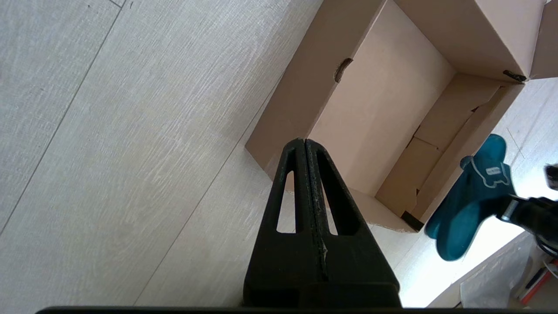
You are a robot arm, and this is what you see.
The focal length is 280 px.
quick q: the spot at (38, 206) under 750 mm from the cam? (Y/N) Y
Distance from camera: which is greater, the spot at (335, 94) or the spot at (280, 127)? The spot at (335, 94)
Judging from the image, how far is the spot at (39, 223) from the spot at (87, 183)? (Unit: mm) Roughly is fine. ~69 mm
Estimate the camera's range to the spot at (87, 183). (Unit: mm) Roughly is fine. ~333 mm
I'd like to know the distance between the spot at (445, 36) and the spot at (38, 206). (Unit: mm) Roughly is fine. ~614 mm
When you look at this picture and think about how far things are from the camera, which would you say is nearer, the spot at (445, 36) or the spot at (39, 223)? The spot at (39, 223)
